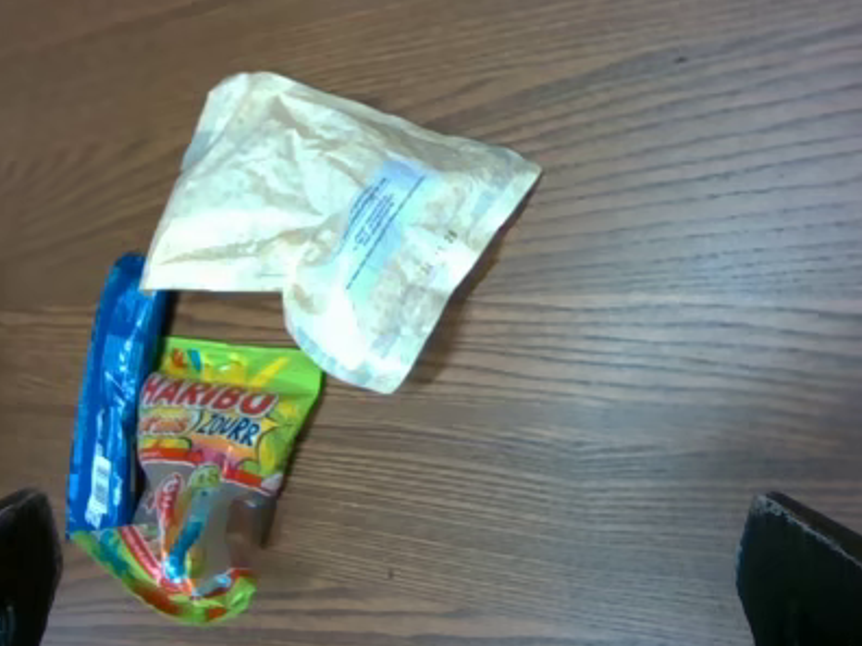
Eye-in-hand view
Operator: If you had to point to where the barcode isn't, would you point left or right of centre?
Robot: Right
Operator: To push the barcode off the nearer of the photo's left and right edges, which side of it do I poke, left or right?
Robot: Right
